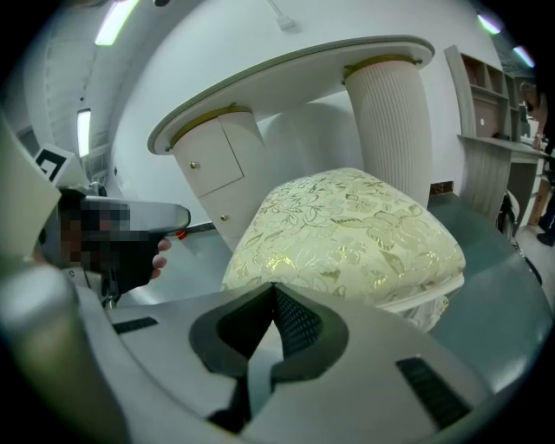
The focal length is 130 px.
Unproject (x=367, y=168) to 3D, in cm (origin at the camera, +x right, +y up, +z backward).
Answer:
(38.0, 21.5, -46.5)

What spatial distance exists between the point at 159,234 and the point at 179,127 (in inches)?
17.73

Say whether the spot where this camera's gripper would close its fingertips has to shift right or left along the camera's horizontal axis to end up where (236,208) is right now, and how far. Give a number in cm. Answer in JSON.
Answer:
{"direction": "left", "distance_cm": 14.8}

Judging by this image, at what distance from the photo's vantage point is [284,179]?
0.92 meters

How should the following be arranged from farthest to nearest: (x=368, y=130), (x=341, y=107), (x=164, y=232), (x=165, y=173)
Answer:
(x=165, y=173), (x=341, y=107), (x=368, y=130), (x=164, y=232)

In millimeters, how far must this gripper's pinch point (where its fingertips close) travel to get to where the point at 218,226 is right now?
505

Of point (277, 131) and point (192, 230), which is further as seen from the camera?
point (192, 230)

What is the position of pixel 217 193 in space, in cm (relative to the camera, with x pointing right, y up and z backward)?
(-22.0, 9.8, -46.0)

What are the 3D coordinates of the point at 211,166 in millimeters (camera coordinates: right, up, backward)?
(-225, 183, -408)

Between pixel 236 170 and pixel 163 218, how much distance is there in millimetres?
383

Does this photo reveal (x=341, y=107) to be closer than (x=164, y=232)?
No

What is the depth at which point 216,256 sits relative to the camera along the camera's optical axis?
1.29 meters

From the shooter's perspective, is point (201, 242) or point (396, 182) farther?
point (201, 242)

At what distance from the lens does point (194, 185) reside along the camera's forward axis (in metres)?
0.44

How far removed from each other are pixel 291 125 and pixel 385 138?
56.9 cm

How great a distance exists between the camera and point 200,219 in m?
1.48

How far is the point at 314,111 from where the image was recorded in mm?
627

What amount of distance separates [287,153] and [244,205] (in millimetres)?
534

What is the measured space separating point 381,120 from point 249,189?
0.52 m

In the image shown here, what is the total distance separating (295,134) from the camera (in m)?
0.73

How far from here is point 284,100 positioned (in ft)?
1.54

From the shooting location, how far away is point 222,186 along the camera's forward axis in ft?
1.47

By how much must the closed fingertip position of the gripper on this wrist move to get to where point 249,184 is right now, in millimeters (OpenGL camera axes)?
(-94, 187, -370)

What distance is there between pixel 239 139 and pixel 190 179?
237mm

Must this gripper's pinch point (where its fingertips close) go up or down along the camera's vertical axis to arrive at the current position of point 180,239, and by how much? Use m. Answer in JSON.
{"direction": "down", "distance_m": 0.242}

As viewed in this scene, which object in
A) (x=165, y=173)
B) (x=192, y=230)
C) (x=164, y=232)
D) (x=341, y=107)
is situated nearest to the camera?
(x=164, y=232)

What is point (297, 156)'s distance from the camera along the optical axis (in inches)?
31.76
